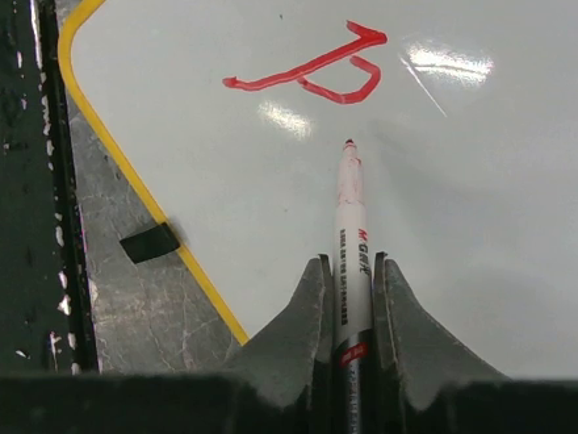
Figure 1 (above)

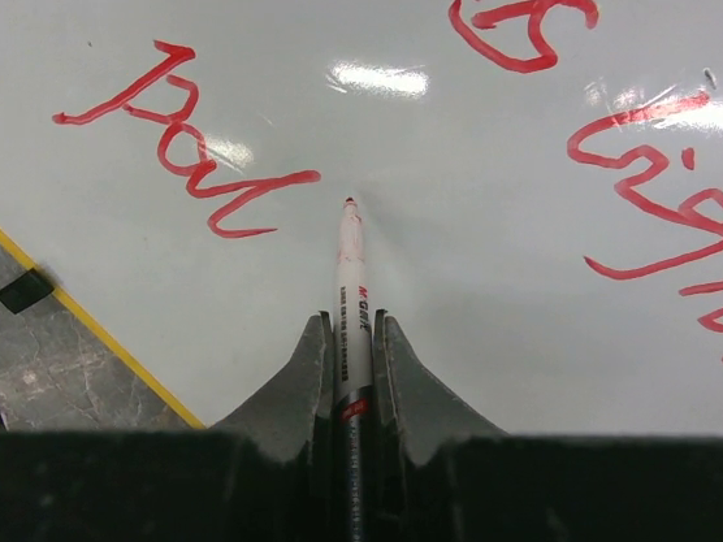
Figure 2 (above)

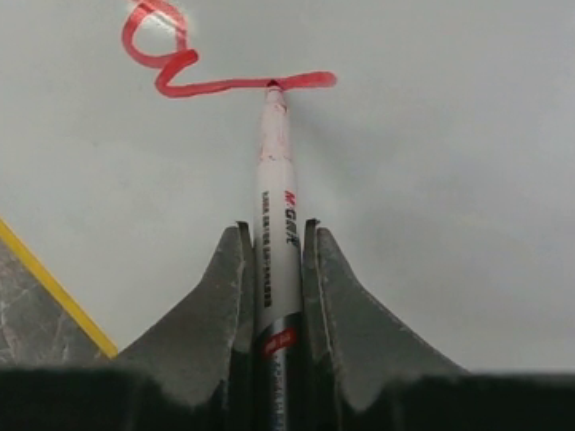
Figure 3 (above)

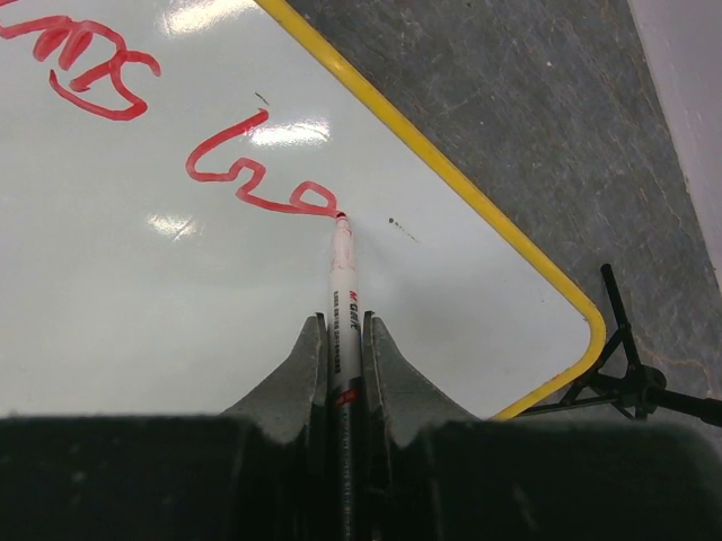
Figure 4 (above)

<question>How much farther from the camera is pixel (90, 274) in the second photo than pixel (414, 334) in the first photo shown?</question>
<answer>15.0 cm</answer>
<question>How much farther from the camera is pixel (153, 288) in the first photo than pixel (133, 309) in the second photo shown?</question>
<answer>4.4 cm</answer>
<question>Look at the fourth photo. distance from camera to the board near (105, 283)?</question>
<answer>20.6 cm</answer>
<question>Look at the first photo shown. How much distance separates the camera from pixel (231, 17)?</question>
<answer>20.5 cm</answer>
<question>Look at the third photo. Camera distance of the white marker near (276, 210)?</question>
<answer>14.8 cm</answer>
